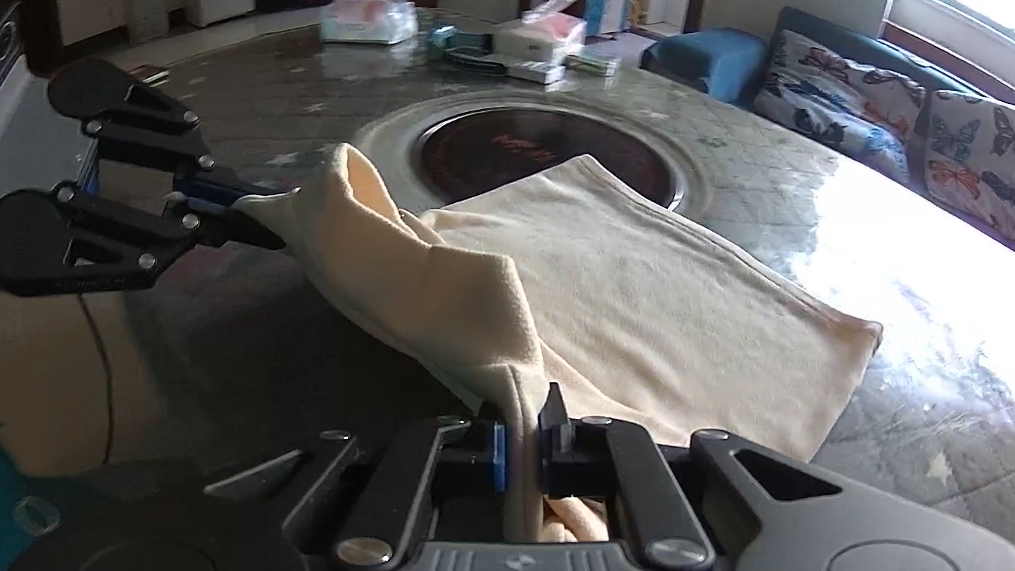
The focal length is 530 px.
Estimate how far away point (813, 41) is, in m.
1.713
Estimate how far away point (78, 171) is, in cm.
17.8
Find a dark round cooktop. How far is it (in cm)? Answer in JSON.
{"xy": [482, 150], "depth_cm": 47.6}
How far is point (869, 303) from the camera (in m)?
0.350
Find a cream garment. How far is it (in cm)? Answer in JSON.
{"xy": [661, 326], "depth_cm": 30.4}
